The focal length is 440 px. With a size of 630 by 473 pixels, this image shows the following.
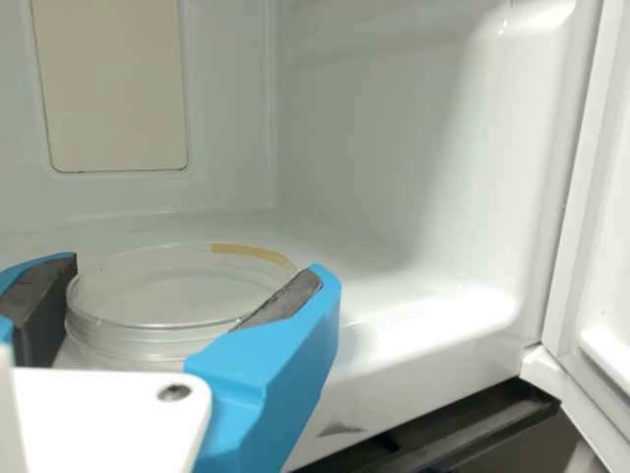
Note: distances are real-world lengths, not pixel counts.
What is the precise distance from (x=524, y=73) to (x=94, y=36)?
25.6cm

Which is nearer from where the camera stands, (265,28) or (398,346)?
(398,346)

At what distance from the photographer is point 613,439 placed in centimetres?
16.4

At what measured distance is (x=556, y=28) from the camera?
0.171 metres

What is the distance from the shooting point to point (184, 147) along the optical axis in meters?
0.333

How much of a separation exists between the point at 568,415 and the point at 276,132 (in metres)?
0.274

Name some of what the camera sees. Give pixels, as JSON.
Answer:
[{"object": "dish", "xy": [161, 337]}]

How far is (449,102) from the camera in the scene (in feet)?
0.713

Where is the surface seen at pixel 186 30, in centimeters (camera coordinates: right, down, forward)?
(-8.9, -14.2, 30.9)

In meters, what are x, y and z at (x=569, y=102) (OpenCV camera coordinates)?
(0.101, -0.053, 0.177)

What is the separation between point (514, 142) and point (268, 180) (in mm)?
218

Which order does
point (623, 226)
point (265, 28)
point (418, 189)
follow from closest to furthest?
point (623, 226), point (418, 189), point (265, 28)

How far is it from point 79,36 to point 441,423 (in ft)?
0.993

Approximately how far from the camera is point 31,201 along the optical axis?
0.970 feet

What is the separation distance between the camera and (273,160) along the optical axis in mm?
367

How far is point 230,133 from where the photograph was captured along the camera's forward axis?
34.7cm

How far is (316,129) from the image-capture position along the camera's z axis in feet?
1.058

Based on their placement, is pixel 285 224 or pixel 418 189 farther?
pixel 285 224
